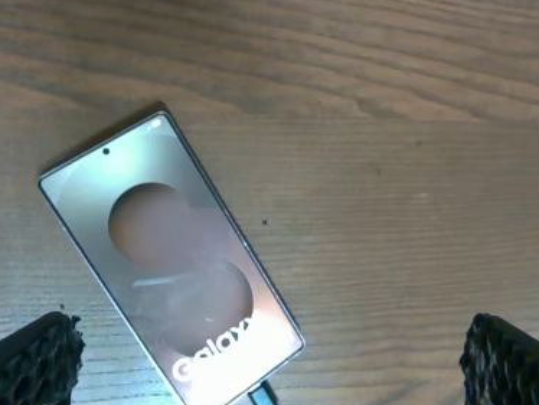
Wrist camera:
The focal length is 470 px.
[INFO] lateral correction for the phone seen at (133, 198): left
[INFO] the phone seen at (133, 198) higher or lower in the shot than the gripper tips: higher
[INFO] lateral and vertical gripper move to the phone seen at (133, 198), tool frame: 7.8 centimetres to the left and 5.2 centimetres down
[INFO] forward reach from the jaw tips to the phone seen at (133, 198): 15.5 centimetres
